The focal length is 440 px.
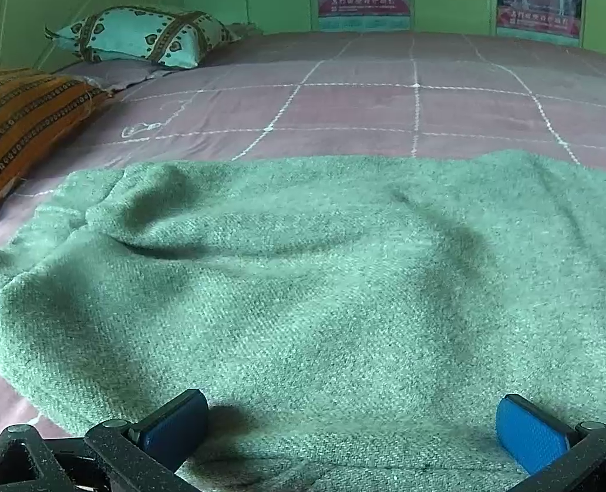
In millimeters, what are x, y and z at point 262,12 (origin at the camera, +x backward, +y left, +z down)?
(-1856, 213, -1068)

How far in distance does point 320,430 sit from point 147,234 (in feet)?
0.470

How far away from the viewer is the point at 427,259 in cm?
20.2

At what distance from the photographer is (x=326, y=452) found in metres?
0.133

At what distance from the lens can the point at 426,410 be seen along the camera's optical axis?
14.3cm

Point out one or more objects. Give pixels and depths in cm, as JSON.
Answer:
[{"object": "patterned pillow", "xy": [142, 34], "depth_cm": 82.2}, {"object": "pink checked bed", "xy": [413, 93], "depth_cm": 52.6}]

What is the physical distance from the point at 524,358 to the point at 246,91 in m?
0.536

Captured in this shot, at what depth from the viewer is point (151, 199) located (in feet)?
0.819

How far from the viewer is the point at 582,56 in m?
0.927

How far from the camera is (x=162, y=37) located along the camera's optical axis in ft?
2.720

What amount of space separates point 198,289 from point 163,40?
80.9 centimetres

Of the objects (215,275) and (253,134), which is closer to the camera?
(215,275)

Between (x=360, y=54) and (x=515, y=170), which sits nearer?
(x=515, y=170)

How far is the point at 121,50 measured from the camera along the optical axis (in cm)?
82.1

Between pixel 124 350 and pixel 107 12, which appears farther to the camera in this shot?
pixel 107 12

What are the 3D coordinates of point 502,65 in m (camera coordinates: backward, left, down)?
(-0.712, -0.349, -0.338)

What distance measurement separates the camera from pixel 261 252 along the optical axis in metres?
0.225

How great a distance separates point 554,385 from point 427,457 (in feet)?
0.198
